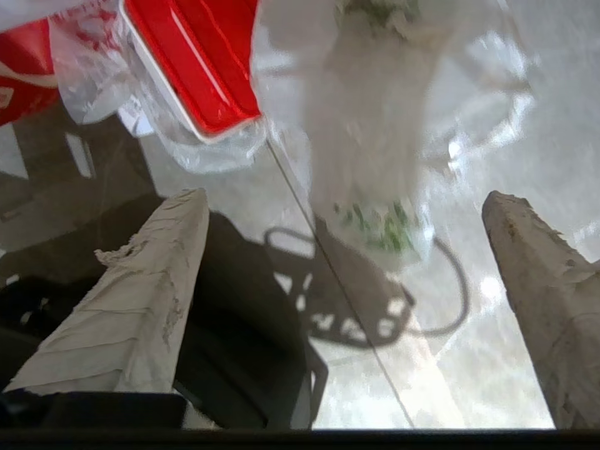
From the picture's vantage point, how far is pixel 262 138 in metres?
0.496

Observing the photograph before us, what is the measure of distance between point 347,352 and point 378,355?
1.97 inches

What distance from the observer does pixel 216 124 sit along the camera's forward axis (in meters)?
0.456

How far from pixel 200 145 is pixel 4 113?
0.803 ft

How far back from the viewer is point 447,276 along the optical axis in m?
0.552

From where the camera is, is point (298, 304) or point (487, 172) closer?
point (487, 172)

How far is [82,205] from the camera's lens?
26.55 inches

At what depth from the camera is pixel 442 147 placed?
0.897 feet

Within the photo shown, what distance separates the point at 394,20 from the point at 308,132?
91mm

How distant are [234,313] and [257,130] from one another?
1.081ft

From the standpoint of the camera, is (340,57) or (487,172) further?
(487,172)

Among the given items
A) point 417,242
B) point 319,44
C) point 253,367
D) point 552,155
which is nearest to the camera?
point 319,44

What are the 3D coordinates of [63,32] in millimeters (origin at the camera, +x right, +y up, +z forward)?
(-256, 209, 442)

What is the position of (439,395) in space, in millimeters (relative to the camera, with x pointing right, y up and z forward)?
(226, -277, 640)

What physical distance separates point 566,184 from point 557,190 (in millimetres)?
12

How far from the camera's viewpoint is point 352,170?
288 mm

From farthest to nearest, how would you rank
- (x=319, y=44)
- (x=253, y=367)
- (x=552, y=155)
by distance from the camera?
(x=253, y=367) > (x=552, y=155) > (x=319, y=44)

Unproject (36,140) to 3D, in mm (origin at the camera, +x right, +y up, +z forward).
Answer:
(-414, 133, 643)

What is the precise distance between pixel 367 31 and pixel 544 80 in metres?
0.283

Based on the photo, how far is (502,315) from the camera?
1.813 ft

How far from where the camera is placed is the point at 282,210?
58.3 centimetres

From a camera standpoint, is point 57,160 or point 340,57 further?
point 57,160

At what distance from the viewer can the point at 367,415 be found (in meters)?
0.696
